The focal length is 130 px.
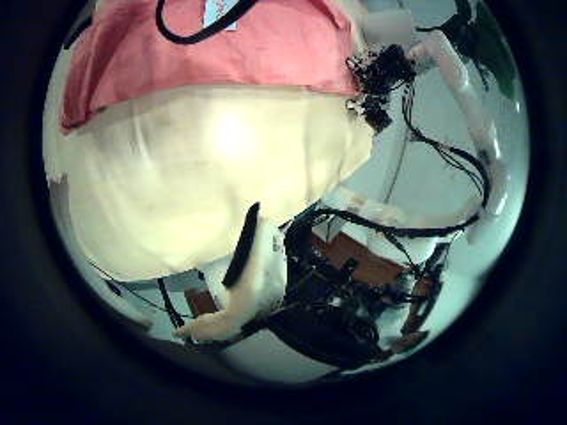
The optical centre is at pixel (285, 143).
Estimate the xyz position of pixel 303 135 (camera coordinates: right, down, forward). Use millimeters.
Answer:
(40, -18, 293)

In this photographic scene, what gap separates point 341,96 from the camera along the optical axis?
1.153 feet

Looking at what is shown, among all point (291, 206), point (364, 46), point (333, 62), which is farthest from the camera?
point (364, 46)

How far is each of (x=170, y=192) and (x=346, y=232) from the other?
1.77 meters

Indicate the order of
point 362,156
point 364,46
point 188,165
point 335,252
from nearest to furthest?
point 188,165 → point 364,46 → point 362,156 → point 335,252

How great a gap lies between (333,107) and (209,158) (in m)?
0.31

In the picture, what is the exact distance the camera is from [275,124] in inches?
9.42

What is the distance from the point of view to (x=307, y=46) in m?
0.21

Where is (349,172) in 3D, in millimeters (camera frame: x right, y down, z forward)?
(275, 124, 533)

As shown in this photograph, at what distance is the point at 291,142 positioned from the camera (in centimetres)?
27.5

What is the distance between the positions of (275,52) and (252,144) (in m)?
0.15

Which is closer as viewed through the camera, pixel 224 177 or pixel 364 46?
pixel 224 177

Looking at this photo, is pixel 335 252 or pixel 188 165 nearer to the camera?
pixel 188 165

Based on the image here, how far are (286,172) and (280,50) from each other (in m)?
0.23

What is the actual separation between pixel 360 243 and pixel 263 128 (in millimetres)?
1711

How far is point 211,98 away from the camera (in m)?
0.16

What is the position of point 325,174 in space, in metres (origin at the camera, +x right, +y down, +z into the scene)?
(0.121, 0.094, 0.396)

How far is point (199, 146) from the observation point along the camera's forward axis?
0.17m

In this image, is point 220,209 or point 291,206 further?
point 291,206

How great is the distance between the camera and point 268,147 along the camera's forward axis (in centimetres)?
24.1

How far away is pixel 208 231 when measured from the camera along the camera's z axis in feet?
0.65

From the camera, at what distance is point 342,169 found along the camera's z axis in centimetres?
47.3

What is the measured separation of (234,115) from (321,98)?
0.676 feet
